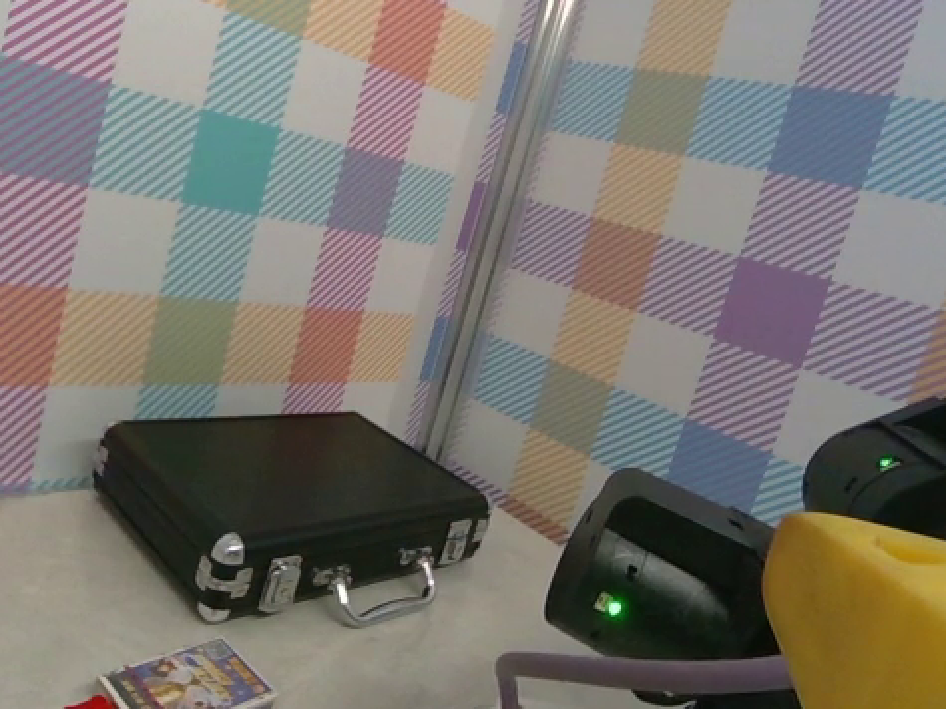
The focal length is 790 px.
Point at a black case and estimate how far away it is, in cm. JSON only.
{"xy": [257, 506], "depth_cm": 57.5}
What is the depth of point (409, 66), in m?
0.850
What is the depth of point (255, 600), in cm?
54.1
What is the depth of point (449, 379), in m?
1.007
